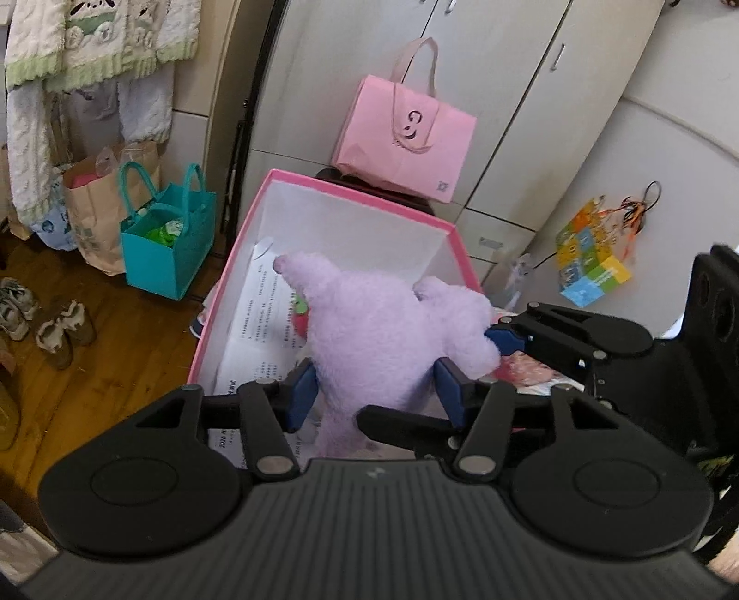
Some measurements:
From this vantage point, how far off is the spot at (378,321)? Use a full sentence. The picture puts the spot at (378,321) at a depth of 13.9 cm.
Depth reading at the spot at (575,42)? Use a full sentence. Seen from the camera, the spot at (575,42) lies at a depth of 69.1 cm.
Along the viewing direction, how far away is the spot at (464,274)? Use a full sentence. The distance from the camera to the spot at (464,274) is 31.9 cm.
Which one is more distant from the lens: the spot at (357,350) or the spot at (318,41)? Use a full sentence. Between the spot at (357,350) and the spot at (318,41), the greater distance from the camera belongs to the spot at (318,41).
Estimate how far the spot at (378,321) lies from the spot at (318,41) in the physical scene. Use a full sentence. The distance from the spot at (318,41) to the spot at (378,321) is 85.3 cm.
I'm wondering how far the spot at (570,105) is from the spot at (500,137). Use a full sentence. In the real scene, the spot at (500,137) and the spot at (570,105) are separated by 27.3 cm, point to point.
What's the depth of the spot at (500,137) in this frame? Use a full sentence. The distance from the camera to the spot at (500,137) comes out to 92.3 cm.
How far into the scene is the spot at (570,105), counting from the camera? Use a full sentence. Seen from the camera, the spot at (570,105) lies at a depth of 83.9 cm.
